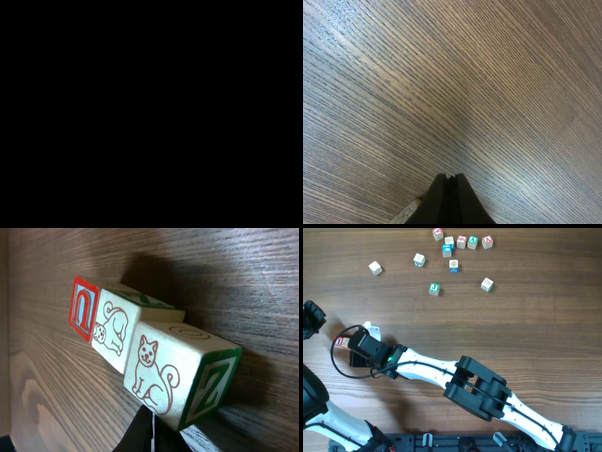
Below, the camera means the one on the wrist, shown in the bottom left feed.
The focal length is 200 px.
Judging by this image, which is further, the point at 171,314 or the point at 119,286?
the point at 119,286

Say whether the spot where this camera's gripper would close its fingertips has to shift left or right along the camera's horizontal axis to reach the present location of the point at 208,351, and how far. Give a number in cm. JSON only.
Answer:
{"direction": "right", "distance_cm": 1.7}

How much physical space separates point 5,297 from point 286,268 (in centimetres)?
47.7

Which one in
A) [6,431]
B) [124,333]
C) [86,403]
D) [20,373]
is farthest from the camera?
[6,431]

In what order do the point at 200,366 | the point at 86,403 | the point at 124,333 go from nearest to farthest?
the point at 200,366, the point at 124,333, the point at 86,403

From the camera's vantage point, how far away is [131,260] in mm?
124

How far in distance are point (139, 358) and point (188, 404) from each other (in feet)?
0.084

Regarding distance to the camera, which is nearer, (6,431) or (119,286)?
(119,286)

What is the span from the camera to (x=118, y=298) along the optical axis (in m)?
0.087

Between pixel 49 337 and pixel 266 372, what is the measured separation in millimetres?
232

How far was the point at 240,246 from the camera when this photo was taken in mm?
77

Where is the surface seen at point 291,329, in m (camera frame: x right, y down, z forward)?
(0.048, -0.004, 0.067)

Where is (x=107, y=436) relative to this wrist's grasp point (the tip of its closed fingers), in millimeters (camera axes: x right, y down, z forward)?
(-34, 40, 62)

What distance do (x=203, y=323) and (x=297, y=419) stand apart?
0.161 feet

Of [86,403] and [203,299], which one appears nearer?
[203,299]

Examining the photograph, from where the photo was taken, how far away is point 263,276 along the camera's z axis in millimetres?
72

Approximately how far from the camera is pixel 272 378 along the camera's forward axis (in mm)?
71

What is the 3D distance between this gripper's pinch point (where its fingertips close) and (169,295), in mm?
59

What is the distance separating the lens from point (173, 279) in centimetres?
10.1

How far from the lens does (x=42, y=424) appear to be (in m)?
0.281

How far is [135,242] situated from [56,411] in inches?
8.23

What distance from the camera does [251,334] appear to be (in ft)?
0.249

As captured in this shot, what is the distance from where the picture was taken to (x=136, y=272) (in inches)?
4.81

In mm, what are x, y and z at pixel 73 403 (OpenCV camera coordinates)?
(-75, 63, 201)

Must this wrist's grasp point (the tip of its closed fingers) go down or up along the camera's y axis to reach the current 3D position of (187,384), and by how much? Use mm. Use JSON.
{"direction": "up", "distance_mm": 20}

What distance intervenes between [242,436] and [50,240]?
252 millimetres

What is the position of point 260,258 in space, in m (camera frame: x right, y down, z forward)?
(0.041, -0.030, 0.072)
